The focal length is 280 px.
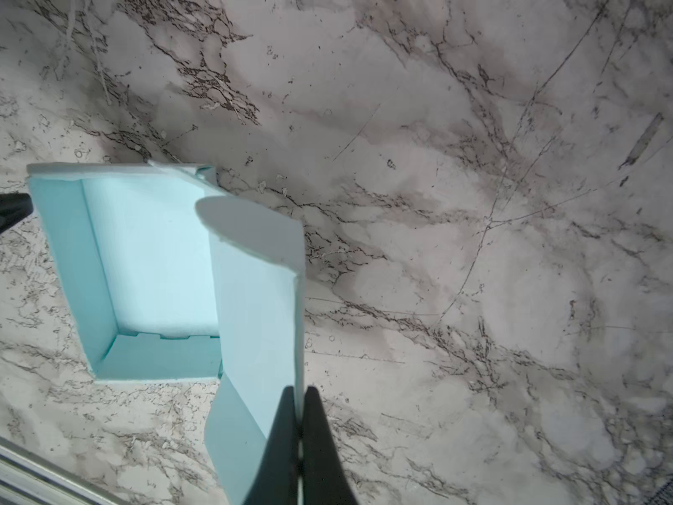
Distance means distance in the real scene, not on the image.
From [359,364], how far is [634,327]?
26.0 centimetres

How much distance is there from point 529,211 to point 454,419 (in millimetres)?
202

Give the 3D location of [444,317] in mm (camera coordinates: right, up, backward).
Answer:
(97, -55, -278)

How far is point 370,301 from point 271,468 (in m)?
0.206

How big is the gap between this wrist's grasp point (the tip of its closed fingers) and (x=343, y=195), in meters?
0.170

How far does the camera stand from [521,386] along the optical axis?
30.7cm

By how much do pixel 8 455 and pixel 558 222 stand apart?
22.36 inches

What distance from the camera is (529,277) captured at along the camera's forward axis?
10.95 inches

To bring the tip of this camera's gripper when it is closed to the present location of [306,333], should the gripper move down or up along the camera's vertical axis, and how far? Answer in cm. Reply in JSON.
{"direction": "down", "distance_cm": 2.3}

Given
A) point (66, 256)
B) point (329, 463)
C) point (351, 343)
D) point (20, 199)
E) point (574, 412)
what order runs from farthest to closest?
point (574, 412)
point (351, 343)
point (66, 256)
point (20, 199)
point (329, 463)

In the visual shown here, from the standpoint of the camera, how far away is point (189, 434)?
0.275m

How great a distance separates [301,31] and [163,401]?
1.082ft

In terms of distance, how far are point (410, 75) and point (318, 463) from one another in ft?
0.790

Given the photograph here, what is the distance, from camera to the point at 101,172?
0.527ft

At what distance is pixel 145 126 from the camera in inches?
7.98

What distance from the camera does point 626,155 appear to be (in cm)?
26.1

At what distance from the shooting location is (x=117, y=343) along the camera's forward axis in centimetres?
22.1

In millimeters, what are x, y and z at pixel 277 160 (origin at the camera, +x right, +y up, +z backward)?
(-49, 71, -223)

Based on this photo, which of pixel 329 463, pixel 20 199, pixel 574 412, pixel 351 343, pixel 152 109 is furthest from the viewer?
pixel 574 412

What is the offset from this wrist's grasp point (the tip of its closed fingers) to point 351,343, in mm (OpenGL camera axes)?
(24, -32, -177)

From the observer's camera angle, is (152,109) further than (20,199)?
Yes

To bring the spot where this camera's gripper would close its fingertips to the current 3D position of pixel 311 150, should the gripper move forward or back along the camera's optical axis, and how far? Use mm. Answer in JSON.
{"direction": "forward", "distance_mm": 130}

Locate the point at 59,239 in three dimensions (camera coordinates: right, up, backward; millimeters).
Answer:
(-187, 8, -168)

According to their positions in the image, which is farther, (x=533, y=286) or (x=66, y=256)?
(x=533, y=286)

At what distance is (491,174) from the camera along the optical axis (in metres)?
0.250

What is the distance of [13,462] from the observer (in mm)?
258

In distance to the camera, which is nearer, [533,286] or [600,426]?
[533,286]
